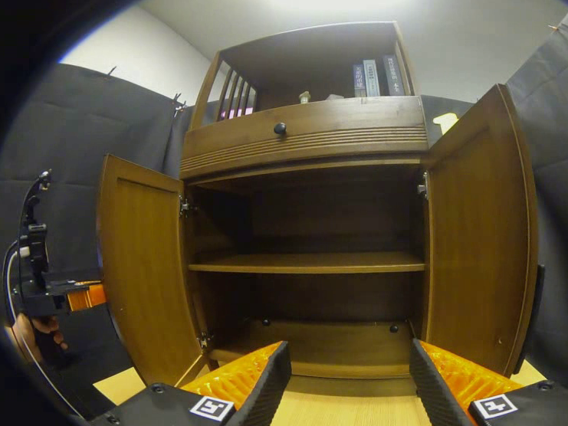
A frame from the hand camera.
Along the optical axis, point column 371, row 316 lies beyond point column 527, row 317 by 25.3 inches.
The vector from point column 167, row 155 to point column 427, row 247 has a length of 55.7 inches.
As the crow flies, point column 355, row 106 to point column 310, row 395 is 30.2 inches.
Checking point column 546, row 178 against point column 167, row 155, the one with less depth is point column 546, row 178.
Looking through the camera, point column 427, row 247 is about 15.0 inches away.
The distance from the camera to point column 355, row 106 is 17.6 inches.
The camera is separated from point column 310, row 395 by 18.0 inches.
